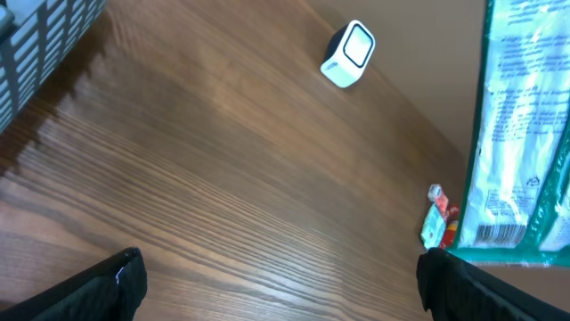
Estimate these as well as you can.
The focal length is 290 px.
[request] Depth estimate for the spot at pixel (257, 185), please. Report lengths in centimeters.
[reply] Roughly 52 cm.
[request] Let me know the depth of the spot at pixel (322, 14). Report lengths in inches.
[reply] Roughly 28 in.
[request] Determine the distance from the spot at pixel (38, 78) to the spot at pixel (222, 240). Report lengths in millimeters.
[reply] Roughly 307 mm.
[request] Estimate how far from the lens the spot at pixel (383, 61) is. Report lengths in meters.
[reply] Roughly 0.80 m.
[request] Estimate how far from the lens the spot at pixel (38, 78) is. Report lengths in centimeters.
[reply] Roughly 29 cm.
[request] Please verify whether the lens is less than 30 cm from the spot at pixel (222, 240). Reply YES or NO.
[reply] NO.
